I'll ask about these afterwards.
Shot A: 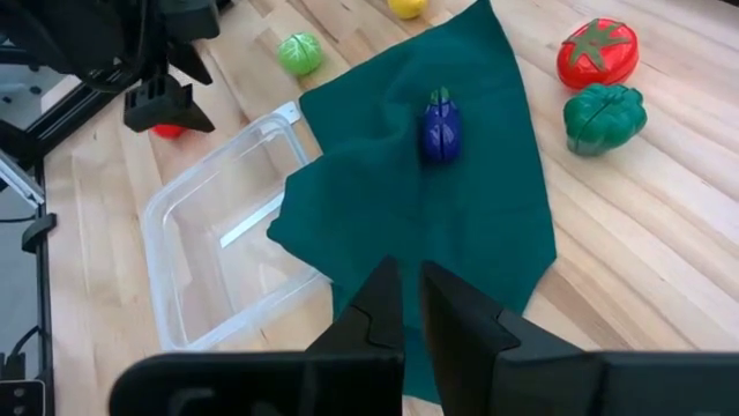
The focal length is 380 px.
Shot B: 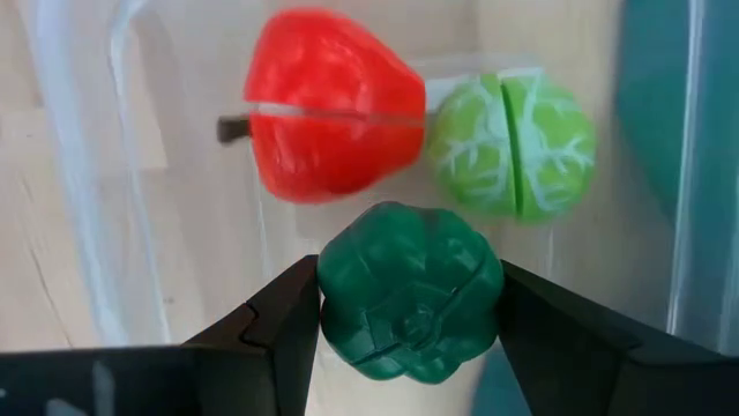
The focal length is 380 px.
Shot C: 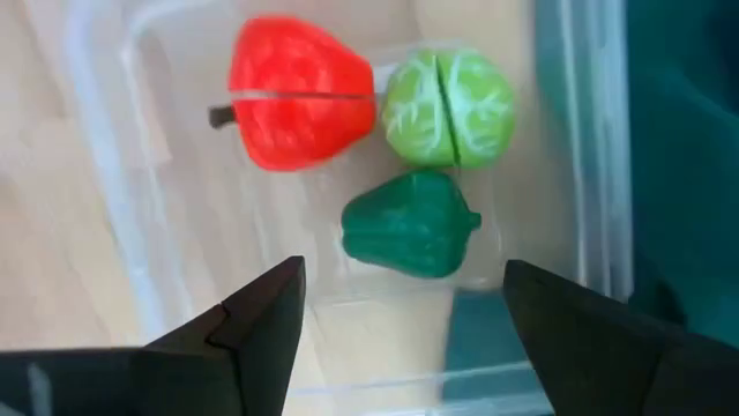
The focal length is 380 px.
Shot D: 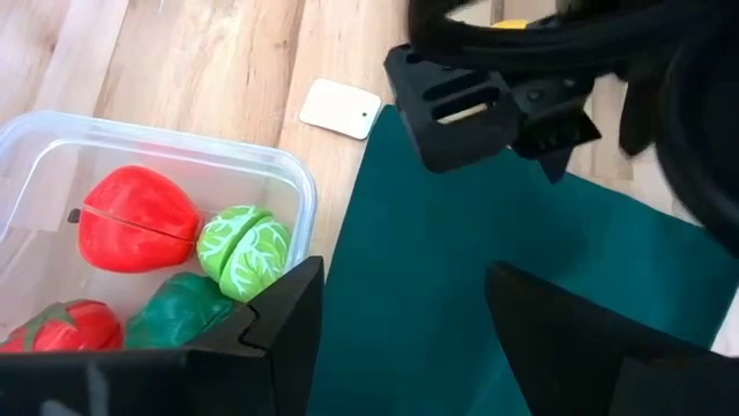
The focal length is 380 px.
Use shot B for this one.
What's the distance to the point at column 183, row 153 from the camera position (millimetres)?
162
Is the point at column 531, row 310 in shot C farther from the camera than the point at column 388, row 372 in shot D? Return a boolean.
false
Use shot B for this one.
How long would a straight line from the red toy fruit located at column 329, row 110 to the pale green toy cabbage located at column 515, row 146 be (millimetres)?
55
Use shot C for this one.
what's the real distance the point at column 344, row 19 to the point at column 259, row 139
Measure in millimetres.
80
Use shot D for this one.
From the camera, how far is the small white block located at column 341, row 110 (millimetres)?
259
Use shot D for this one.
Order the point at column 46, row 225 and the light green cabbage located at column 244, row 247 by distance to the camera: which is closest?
light green cabbage located at column 244, row 247
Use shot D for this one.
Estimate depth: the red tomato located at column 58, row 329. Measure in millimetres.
182
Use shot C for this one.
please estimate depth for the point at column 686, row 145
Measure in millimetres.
127
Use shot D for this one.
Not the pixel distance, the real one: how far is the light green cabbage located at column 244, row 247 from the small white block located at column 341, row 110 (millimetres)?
119
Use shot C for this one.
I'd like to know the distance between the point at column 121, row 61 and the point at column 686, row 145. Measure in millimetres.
243
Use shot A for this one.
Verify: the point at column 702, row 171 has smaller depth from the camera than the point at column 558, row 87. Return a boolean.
true
